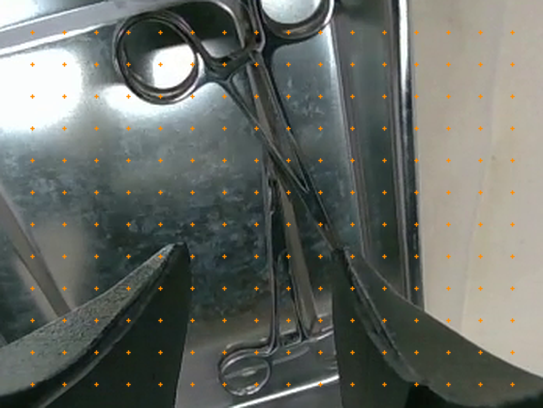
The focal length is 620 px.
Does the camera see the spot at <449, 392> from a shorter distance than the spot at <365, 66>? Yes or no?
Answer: Yes.
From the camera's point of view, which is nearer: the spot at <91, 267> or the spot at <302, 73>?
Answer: the spot at <302, 73>
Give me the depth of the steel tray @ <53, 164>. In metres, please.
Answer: Somewhere near 0.194 m.
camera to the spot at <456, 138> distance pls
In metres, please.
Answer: It's roughly 0.219 m from the lens.
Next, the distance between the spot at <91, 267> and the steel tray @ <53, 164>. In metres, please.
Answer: 0.046 m
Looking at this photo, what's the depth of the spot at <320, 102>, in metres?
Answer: Looks like 0.199 m.
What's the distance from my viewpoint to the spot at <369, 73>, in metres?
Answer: It's about 0.193 m away.
